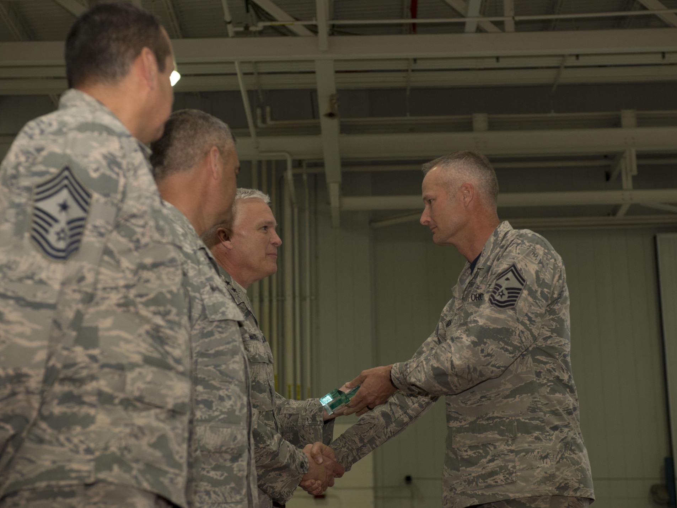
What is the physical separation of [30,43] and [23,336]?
4.76 meters

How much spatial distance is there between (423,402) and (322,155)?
151 inches

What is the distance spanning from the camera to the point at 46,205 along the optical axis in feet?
3.82

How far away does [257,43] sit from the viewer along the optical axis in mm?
5146

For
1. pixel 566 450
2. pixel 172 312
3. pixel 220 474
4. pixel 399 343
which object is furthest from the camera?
pixel 399 343

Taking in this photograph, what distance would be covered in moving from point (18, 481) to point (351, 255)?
6.21 meters

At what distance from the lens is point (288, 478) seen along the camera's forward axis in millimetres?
2484

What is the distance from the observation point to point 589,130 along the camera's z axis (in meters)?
6.12

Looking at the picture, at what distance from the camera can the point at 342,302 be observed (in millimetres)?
7215

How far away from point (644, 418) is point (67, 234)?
7212 mm

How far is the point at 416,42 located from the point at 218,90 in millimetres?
2345

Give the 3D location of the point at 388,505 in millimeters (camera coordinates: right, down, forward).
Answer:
(512, 2586, 6889)

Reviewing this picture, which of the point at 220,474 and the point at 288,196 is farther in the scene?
the point at 288,196

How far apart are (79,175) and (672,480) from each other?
286 inches

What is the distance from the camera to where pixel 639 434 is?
706 cm

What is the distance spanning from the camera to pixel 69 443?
116cm

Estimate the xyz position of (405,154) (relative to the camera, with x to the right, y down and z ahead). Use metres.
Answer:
(0.63, -0.95, 6.36)

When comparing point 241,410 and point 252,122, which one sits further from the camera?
point 252,122

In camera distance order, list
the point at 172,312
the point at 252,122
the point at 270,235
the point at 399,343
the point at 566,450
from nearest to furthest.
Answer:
the point at 172,312, the point at 566,450, the point at 270,235, the point at 252,122, the point at 399,343

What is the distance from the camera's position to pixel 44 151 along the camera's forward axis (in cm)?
121

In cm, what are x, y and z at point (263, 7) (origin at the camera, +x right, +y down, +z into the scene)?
(-60, -196, 532)

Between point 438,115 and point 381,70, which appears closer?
point 381,70

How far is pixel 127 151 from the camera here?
4.26 ft
